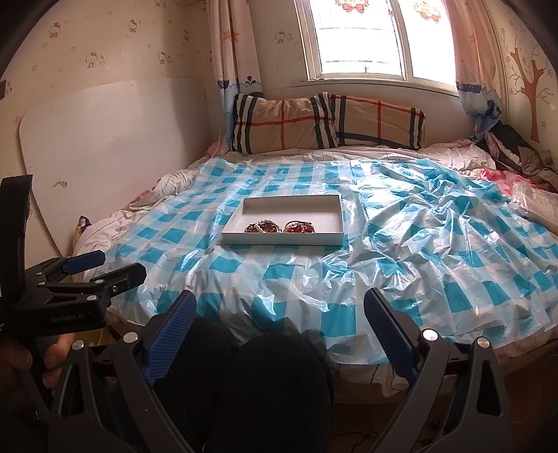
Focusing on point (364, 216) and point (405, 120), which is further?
point (405, 120)

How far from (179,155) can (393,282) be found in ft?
4.29

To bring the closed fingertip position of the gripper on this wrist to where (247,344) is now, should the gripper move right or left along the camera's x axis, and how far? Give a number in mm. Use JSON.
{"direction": "left", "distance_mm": 48}

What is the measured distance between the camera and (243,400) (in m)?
0.20

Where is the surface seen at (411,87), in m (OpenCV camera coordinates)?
(0.830, -0.923, 0.927)

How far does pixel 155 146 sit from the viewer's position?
971 mm

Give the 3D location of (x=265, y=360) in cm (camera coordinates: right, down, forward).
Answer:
(-2.0, 16.6, 24.7)

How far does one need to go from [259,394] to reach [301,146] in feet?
3.86

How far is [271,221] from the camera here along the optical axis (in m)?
0.54

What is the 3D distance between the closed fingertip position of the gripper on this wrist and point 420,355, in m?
0.09

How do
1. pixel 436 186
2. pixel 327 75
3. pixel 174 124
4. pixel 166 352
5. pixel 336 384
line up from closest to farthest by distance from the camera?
pixel 166 352 → pixel 336 384 → pixel 436 186 → pixel 174 124 → pixel 327 75

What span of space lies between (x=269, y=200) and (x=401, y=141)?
924mm

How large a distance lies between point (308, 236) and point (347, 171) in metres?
0.50

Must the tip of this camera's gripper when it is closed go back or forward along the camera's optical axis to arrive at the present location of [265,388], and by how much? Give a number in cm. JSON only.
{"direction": "forward", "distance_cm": 8.5}

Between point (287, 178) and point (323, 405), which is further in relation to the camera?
point (287, 178)

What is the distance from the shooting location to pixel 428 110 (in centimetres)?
94.9

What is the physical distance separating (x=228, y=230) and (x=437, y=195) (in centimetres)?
68.0

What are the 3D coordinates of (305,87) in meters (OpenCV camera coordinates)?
(0.160, -0.937, 1.133)

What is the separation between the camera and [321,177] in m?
0.83

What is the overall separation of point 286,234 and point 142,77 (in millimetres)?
1174

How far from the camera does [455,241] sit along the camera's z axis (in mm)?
363

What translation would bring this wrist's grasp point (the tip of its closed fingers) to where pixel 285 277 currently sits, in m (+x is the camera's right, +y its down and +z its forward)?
(0.009, 0.043, 0.256)

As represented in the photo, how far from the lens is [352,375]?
24.6 centimetres

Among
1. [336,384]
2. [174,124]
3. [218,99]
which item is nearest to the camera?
[336,384]

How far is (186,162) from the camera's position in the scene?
4.078ft

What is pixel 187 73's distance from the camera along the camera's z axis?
1.08 meters

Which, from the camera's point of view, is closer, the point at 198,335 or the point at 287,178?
the point at 198,335
